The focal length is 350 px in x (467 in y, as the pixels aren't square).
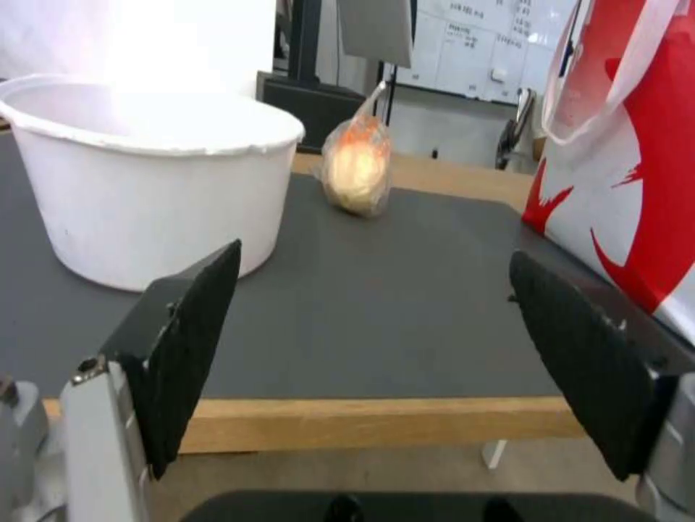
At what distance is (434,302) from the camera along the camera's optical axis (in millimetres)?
337

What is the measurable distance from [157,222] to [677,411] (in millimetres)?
274

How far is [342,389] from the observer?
0.238 metres

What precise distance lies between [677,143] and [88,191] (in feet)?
1.659

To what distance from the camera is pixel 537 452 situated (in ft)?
4.503

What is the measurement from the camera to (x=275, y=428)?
224mm

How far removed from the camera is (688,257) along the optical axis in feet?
1.090

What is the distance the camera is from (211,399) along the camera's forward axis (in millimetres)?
216

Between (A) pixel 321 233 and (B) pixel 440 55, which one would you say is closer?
(A) pixel 321 233

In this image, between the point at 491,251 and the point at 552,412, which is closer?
the point at 552,412

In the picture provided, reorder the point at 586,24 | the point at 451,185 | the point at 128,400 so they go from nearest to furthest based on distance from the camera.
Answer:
1. the point at 128,400
2. the point at 586,24
3. the point at 451,185

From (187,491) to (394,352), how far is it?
1060 mm

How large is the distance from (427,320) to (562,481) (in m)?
1.354

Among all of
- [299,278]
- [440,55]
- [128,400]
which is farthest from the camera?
[440,55]

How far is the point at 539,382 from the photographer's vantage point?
27.6cm

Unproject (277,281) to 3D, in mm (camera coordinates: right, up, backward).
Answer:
(-63, -13, -320)

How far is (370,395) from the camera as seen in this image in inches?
9.44

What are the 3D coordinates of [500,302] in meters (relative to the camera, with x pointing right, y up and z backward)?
(0.156, -0.031, -0.355)

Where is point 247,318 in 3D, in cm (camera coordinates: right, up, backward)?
(-7.8, -3.3, -27.5)

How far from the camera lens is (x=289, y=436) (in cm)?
23.0

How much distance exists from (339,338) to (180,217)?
13.6 cm

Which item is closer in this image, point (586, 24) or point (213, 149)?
point (213, 149)

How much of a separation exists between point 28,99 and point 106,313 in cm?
15.7
